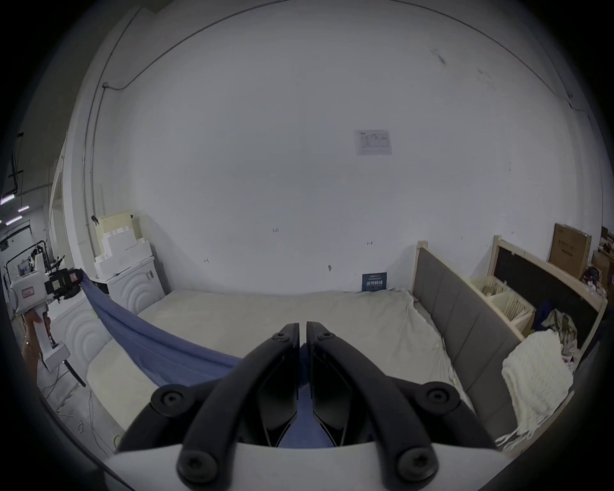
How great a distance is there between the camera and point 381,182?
101.5cm

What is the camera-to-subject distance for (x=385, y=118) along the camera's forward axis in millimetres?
883

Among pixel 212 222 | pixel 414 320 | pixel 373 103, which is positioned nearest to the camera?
pixel 414 320

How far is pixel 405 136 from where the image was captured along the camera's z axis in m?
0.901

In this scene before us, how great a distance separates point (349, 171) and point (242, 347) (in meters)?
1.143

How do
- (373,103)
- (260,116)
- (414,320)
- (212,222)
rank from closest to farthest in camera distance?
(414,320) < (373,103) < (260,116) < (212,222)

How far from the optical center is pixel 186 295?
1283 millimetres

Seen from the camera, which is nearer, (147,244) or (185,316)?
(185,316)

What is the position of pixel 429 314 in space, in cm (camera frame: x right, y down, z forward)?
(65.2, 36.6, 78.2)

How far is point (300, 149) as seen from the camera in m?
1.017

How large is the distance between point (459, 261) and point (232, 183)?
5.817ft

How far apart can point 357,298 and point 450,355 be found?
26.94 inches

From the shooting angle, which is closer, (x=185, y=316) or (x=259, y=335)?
(x=259, y=335)

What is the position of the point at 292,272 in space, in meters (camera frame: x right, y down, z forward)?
(-0.103, 0.184, 1.266)

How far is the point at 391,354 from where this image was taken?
2.104 feet

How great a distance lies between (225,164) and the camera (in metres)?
1.096

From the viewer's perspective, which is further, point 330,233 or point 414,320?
point 330,233

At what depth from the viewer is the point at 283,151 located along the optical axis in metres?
1.033

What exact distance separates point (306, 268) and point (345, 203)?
507 millimetres

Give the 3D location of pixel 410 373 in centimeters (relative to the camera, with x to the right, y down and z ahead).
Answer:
(40.3, 50.0, 52.3)

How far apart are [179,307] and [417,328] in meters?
1.562

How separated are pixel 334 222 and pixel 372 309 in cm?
58.3

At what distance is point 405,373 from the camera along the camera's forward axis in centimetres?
52.8
